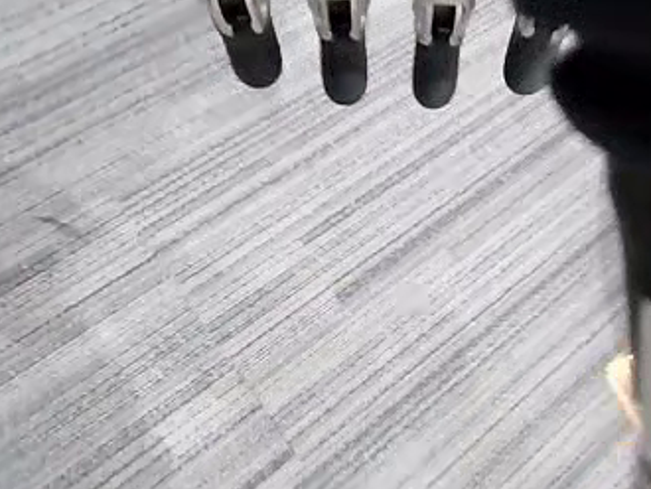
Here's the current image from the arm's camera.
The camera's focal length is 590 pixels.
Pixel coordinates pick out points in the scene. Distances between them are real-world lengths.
- the spot at pixel (326, 253) ↔ the spot at pixel (182, 137) distance: 165 millimetres.
- spatial distance the spot at pixel (608, 154) to the spot at pixel (265, 58): 94 millimetres.
- camera range to the spot at pixel (608, 154): 88 millimetres.
- nearest pick (the spot at pixel (277, 365), the spot at pixel (265, 58)): The spot at pixel (265, 58).
